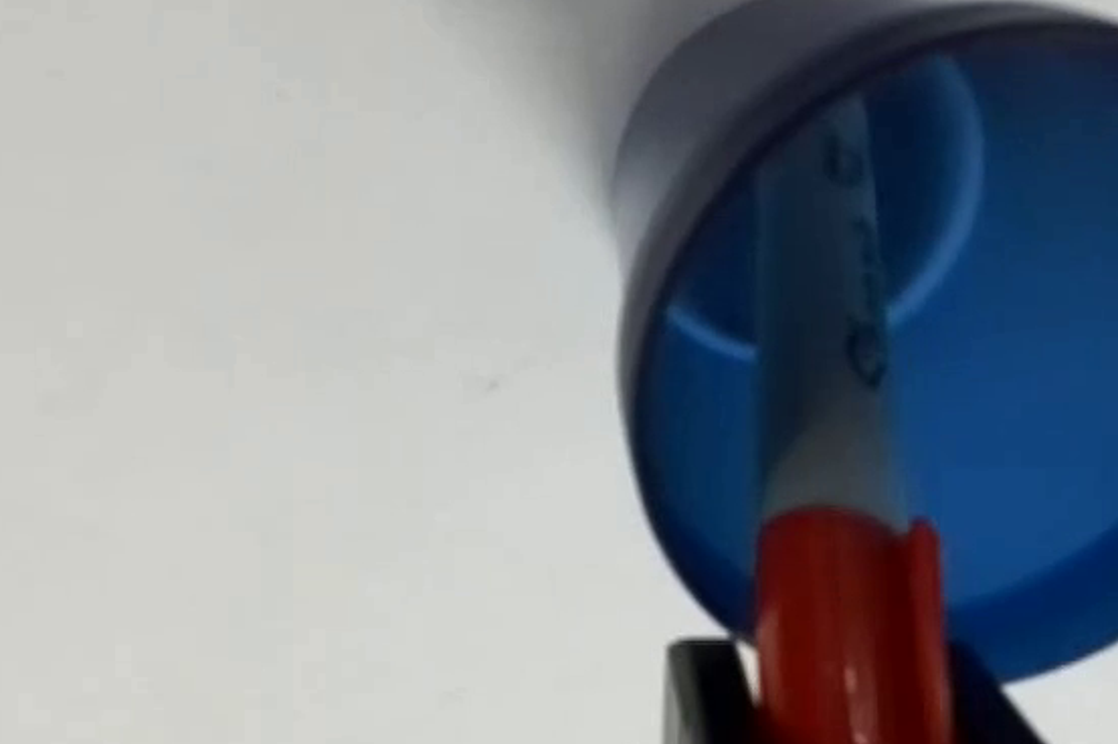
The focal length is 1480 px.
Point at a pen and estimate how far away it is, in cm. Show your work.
Location: (840, 601)
Edges: (753, 582), (940, 564)
Apparent size = √((940 - 753)² + (582 - 564)²) = 188 px
Physical size ≈ 1.9 cm
Depth = focal length × physical size / apparent size = 1480 × 1.9 / 188 = 15.0 cm
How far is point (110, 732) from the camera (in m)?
0.253
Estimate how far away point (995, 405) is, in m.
0.194
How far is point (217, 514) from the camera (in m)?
0.241
